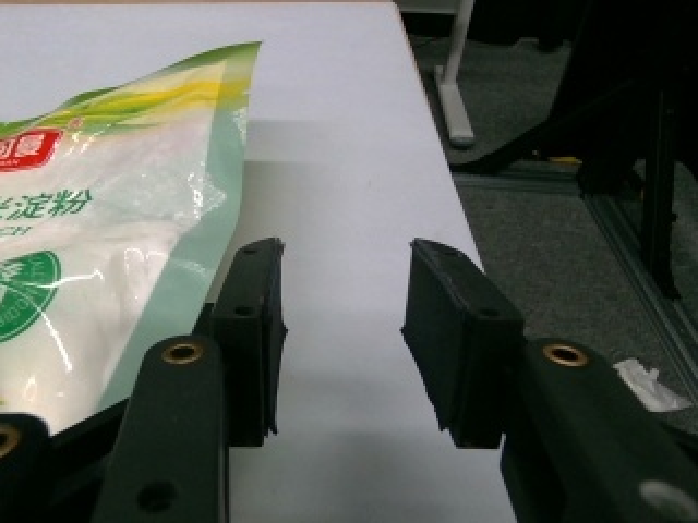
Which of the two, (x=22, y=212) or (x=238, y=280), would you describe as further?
(x=22, y=212)

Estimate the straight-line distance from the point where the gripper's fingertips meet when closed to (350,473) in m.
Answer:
0.05

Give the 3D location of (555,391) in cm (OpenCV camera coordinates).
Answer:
(2.7, 1.7, 6.5)

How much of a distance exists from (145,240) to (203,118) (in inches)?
2.10

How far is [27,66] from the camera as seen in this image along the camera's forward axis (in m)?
0.26

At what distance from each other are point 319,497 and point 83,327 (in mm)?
69

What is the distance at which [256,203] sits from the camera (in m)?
0.19

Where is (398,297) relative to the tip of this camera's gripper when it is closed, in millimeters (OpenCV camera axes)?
(18, 5, 47)

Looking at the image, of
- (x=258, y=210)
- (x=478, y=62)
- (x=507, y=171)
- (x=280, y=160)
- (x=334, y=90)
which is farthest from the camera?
(x=478, y=62)

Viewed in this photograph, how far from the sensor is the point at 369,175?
0.671ft

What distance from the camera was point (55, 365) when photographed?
8.1 cm

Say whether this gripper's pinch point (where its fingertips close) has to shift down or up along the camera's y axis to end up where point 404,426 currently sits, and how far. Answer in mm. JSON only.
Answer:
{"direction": "down", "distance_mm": 38}

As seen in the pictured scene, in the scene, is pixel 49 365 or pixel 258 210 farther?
pixel 258 210

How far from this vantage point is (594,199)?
130.6 centimetres

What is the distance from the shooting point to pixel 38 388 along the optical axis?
78mm

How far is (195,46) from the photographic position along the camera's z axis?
284 millimetres

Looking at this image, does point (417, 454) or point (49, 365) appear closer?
point (49, 365)

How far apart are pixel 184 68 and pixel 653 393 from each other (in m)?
1.03

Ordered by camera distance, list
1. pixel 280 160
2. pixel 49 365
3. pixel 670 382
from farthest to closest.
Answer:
1. pixel 670 382
2. pixel 280 160
3. pixel 49 365

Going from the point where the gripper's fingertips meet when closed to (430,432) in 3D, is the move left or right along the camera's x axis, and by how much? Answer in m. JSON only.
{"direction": "right", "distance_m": 0.023}

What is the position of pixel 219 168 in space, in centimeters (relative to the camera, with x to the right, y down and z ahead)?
(-3.6, -2.5, 12.7)

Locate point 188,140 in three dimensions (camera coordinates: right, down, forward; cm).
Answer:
(-4.6, -3.5, 13.3)

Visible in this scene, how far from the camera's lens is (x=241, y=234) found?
175mm

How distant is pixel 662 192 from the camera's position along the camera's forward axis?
1103 millimetres

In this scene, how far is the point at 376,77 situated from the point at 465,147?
47.18 inches

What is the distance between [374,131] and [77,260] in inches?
6.47
